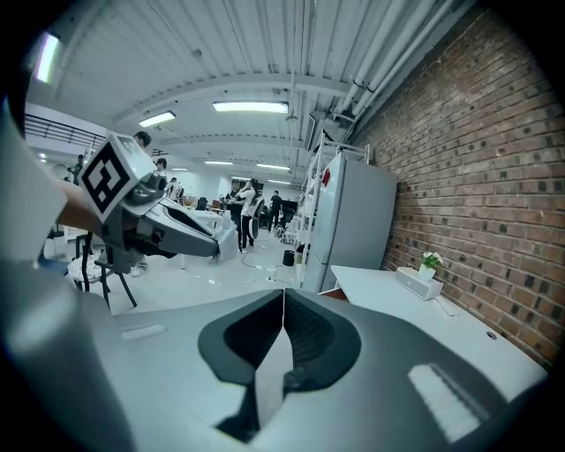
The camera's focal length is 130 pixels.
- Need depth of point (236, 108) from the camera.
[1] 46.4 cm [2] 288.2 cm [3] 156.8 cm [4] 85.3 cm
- [3] 156.8 cm
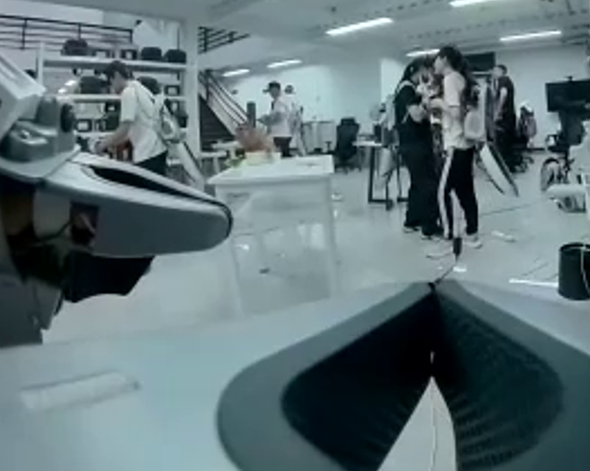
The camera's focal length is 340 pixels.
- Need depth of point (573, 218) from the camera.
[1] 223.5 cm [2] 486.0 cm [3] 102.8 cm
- [1] 223.5 cm
